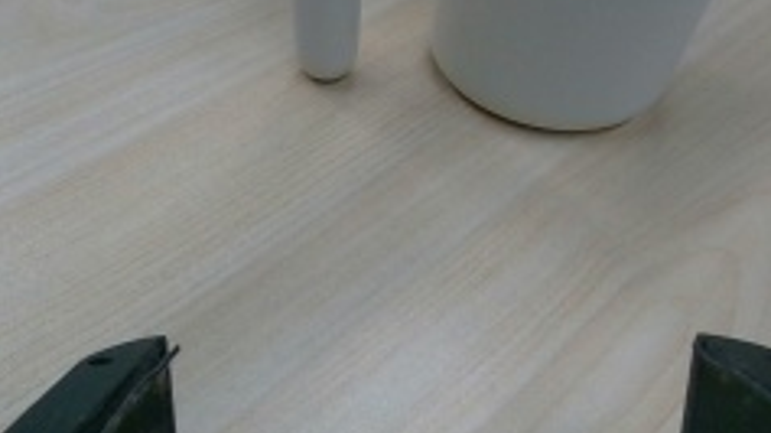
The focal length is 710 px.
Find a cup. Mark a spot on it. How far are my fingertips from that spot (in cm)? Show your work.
Where the fingertips would meet: at (434, 372), depth: about 11.4 cm
Cup: at (570, 17), depth: about 17.2 cm
Forward = object depth - fingertip depth = 17.2 - 11.4 = 5.8 cm
Right of the fingertips: about 3.8 cm
Down from the fingertips: about -8.3 cm
Distance = sqrt(forward^2 + right^2 + down^2) = sqrt(5.8^2 + 3.8^2 + (-8.3)^2) = 10.8 cm
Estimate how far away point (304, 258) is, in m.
0.165
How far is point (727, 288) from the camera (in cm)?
16.9
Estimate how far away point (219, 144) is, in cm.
18.5
